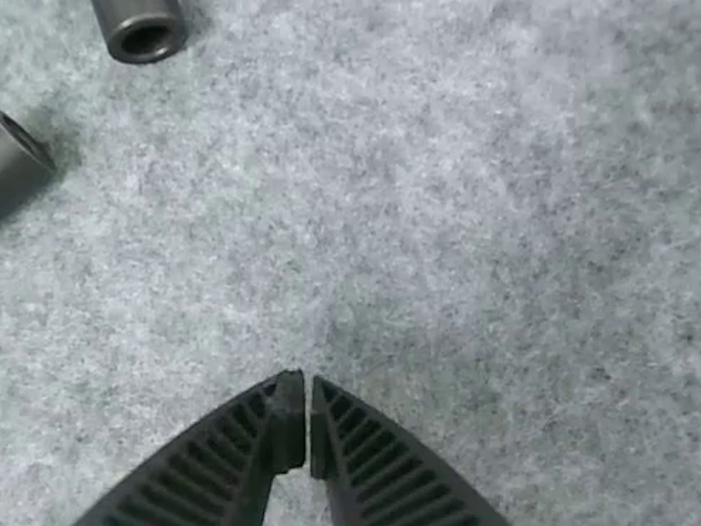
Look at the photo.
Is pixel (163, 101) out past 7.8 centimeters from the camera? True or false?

True.

